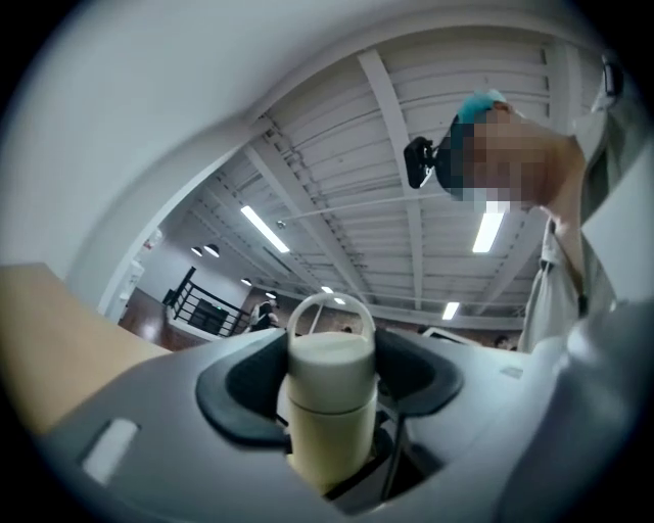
The camera sees point (434, 273) at a depth of 270 centimetres.
Of point (424, 281) and point (310, 195), the more distant from the viewpoint is point (424, 281).
The straight-line distance between point (238, 285) and point (310, 195) is 521 centimetres.
Point (434, 273) lies at a distance from point (283, 308) of about 489 centimetres.
Comparing point (192, 337) and point (283, 308), the more distant object is point (283, 308).
